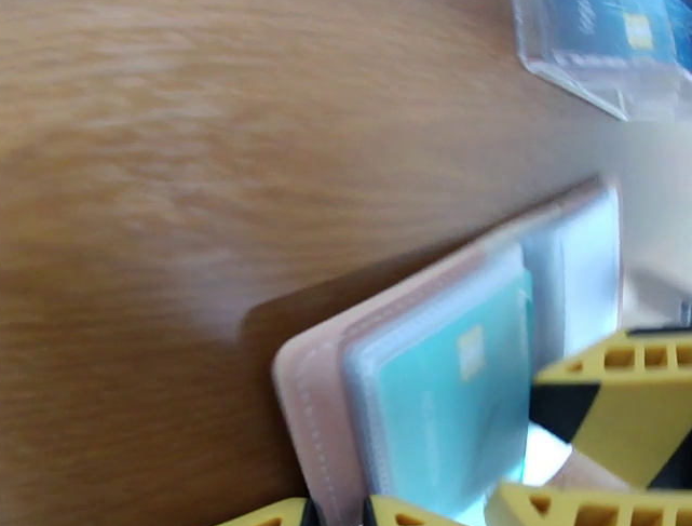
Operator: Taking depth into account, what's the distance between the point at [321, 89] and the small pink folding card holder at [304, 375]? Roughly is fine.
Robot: Somewhere around 5 cm.
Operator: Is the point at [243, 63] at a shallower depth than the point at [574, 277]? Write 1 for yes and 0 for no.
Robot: 1
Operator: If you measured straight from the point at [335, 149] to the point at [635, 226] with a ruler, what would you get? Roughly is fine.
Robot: approx 17 cm
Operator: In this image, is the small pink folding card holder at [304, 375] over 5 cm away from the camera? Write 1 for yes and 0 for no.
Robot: 1
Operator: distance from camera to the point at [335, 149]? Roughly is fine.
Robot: 8 cm or so.
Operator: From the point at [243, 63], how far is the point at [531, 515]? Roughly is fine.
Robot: About 11 cm.
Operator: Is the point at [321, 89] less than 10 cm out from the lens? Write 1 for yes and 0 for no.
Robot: 1
